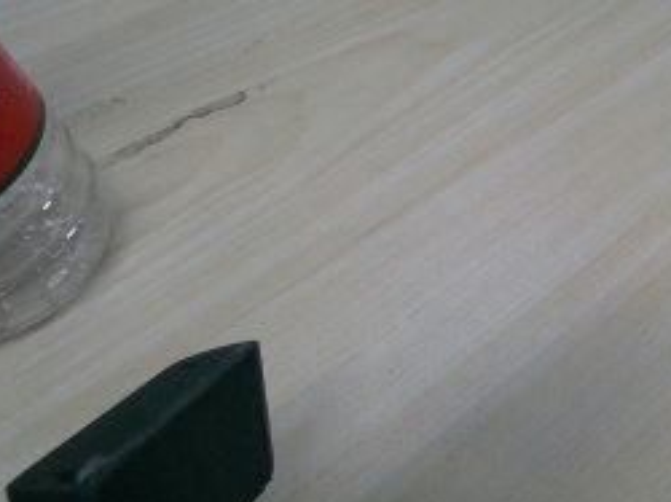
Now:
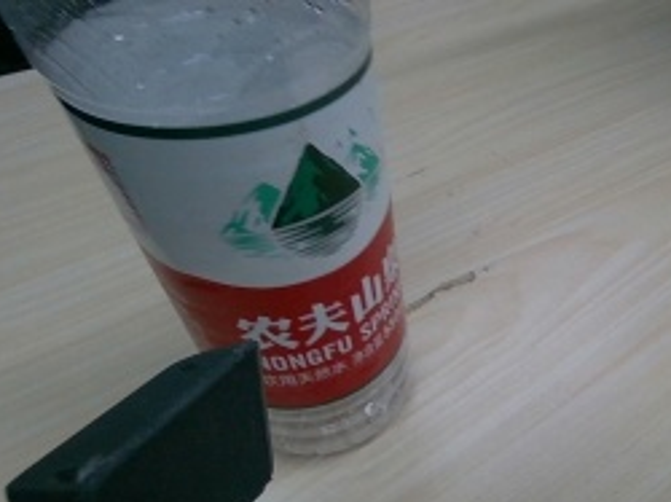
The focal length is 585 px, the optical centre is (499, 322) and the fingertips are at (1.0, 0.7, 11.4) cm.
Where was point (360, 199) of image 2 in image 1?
out of view
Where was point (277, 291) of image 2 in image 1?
out of view
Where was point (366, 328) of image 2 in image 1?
out of view
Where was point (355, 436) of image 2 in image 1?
[20, 318]
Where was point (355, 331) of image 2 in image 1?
out of view
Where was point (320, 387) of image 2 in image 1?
out of view
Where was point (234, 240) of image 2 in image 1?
out of view
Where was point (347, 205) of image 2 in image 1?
out of view
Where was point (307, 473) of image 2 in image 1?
out of view
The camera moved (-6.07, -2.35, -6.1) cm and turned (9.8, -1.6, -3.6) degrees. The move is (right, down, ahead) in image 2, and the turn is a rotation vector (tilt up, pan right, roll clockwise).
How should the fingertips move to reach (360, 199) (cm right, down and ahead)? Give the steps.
In image 1: out of view, so can't triangulate
Depth ~ 13.1 cm
Right of the camera = (x - centre x) * depth / focal length = (360 - 499) * 13.1 / 585 = -3.1 cm
Down from the camera = (y - centre y) * depth / focal length = (199 - 322) * 13.1 / 585 = -2.8 cm
From the fingertips = (right, down, depth) - fingertips = (-3.1, -2.8, 13.1) - (1.0, 0.7, 11.4) = (-4.1, -3.5, 1.7) cm
Would the fingertips close on that exact spot? no
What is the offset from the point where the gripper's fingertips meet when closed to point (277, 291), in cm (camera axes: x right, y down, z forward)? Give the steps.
In image 1: out of view, so can't triangulate
Depth ~ 13.2 cm
Right of the camera = (x - centre x) * depth / focal length = (277 - 499) * 13.2 / 585 = -5.0 cm
Down from the camera = (y - centre y) * depth / focal length = (291 - 322) * 13.2 / 585 = -0.7 cm
From the fingertips = (right, down, depth) - fingertips = (-5.0, -0.7, 13.2) - (1.0, 0.7, 11.4) = (-6.0, -1.4, 1.8) cm
Would the fingertips close on that exact spot? no
